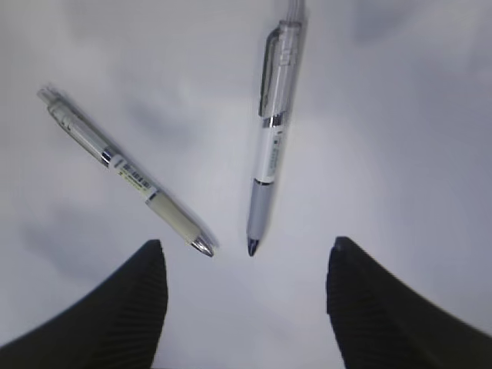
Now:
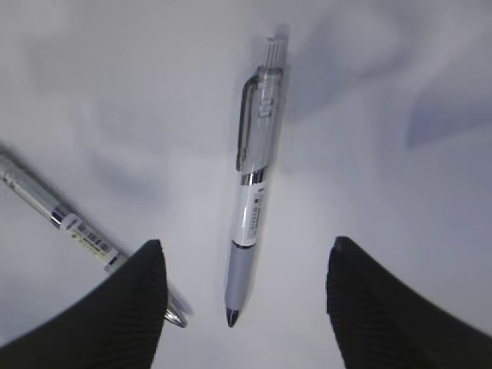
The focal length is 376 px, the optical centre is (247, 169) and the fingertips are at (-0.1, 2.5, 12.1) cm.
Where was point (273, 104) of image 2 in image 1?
[292, 54]
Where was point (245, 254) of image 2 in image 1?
[265, 190]
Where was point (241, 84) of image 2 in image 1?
[264, 36]
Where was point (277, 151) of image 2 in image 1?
[295, 97]
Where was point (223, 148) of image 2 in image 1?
[248, 96]
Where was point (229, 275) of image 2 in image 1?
[251, 208]
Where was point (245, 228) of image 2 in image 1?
[265, 167]
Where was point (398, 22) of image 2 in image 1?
out of view
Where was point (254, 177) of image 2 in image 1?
[274, 120]
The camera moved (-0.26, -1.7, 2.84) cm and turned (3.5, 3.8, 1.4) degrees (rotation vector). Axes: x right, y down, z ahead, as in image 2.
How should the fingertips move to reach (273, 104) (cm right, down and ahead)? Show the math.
Same point in image 1: (292, 54)
Lens distortion: small
Without the rotation = (292, 54) rotated by (-3.5, -3.8, -1.4) degrees = (264, 79)
Disparity in y = 79 - 104 = -25 px
Pixels from centre = 79 - 169 = -90 px
Depth = (focal length * move down - pixels from centre * move ahead) / disparity = (376 * (-1.7) - (-90) * 2.84) / (-25) = (-639.2 - (-255.6)) / (-25) = -383.6 / (-25) = 15.3 cm
Right of the camera = (x - centre x) * depth / focal length = (273 - 247) * 15.3 / 376 = 1.1 cm
Down from the camera = (y - centre y) * depth / focal length = (104 - 169) * 15.3 / 376 = -2.6 cm
Offset = (right, down, depth) - fingertips = (1.1, -2.6, 15.3) - (-0.1, 2.5, 12.1) = (1.2, -5.1, 3.2) cm
Between the fingers? no
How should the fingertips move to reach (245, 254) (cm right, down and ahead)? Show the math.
Same point in image 1: (265, 190)
Lens distortion: small
Without the rotation = (265, 190) rotated by (-3.5, -3.8, -1.4) degrees = (241, 213)
Disparity in y = 213 - 254 = -41 px
Pixels from centre = 213 - 169 = 44 px
Depth = (focal length * move down - pixels from centre * move ahead) / disparity = (376 * (-1.7) - 44 * 2.84) / (-41) = (-639.2 - 124.96) / (-41) = -764.16 / (-41) = 18.6 cm
Right of the camera = (x - centre x) * depth / focal length = (245 - 247) * 18.6 / 376 = -0.1 cm
Down from the camera = (y - centre y) * depth / focal length = (254 - 169) * 18.6 / 376 = 4.2 cm
Offset = (right, down, depth) - fingertips = (-0.1, 4.2, 18.6) - (-0.1, 2.5, 12.1) = (0.0, 1.7, 6.5) cm
Between the fingers? no
